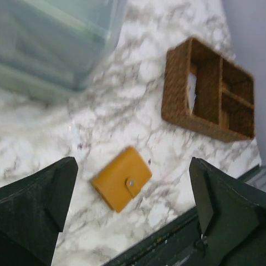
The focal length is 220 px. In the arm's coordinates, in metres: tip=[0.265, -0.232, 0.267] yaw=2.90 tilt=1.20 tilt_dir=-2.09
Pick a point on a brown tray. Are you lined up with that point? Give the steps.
Brown tray: at (180, 83)
Going straight down, the gripper lands at: (50, 176)
Gap right in the picture ≈ 0.230 m
Gap up in the picture ≈ 0.200 m
Picture right, in the arm's axes = (cos(yaw), sin(yaw)) = (cos(2.90), sin(2.90)) = (-0.971, 0.239)
Picture up, in the arm's axes = (-sin(yaw), cos(yaw)) = (-0.239, -0.971)
Move = gap right × picture right + gap up × picture up = 0.230 × (-0.971, 0.239) + 0.200 × (-0.239, -0.971) = (-0.271, -0.139) m
New position = tip + move = (0.265, -0.232) + (-0.271, -0.139) = (-0.006, -0.371) m
Length of the move = √((-0.271)² + (-0.139)²) = 0.305 m
Lined up (within 0.02 m)? 0.305 ≥ 0.02, so no
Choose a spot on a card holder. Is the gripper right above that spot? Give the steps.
Card holder: at (122, 178)
Going straight down, the gripper lands at: (50, 176)
Gap right in the picture ≈ 0.121 m
Gap up in the picture ≈ -0.001 m
Picture right, in the arm's axes = (cos(yaw), sin(yaw)) = (cos(2.90), sin(2.90)) = (-0.971, 0.239)
Picture up, in the arm's axes = (-sin(yaw), cos(yaw)) = (-0.239, -0.971)
Move = gap right × picture right + gap up × picture up = 0.121 × (-0.971, 0.239) + (-0.001) × (-0.239, -0.971) = (-0.117, 0.030) m
New position = tip + move = (0.265, -0.232) + (-0.117, 0.030) = (0.148, -0.202) m
Length of the move = √((-0.117)² + 0.030²) = 0.121 m
Lined up (within 0.02 m)? 0.121 ≥ 0.02, so no
